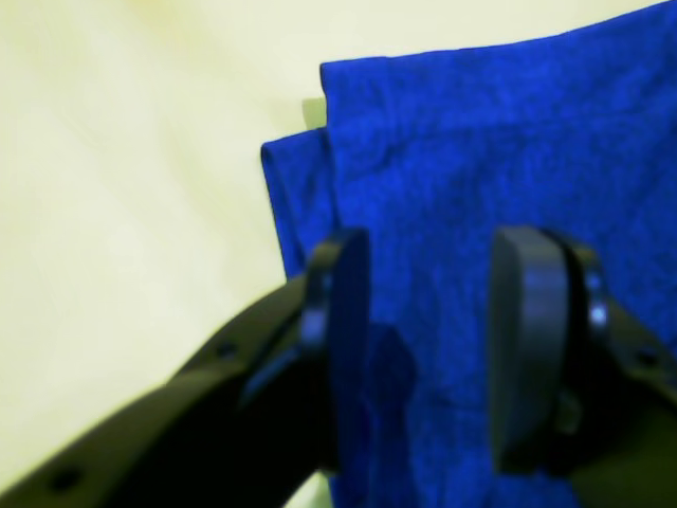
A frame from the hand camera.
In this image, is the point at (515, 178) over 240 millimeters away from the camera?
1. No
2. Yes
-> 1
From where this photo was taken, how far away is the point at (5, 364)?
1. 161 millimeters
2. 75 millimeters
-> 1
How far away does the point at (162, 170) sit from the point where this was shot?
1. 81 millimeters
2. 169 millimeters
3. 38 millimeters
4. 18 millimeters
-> 2
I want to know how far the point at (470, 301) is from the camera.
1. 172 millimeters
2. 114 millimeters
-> 1
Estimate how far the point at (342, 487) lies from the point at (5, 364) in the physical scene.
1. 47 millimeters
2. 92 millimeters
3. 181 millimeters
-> 2
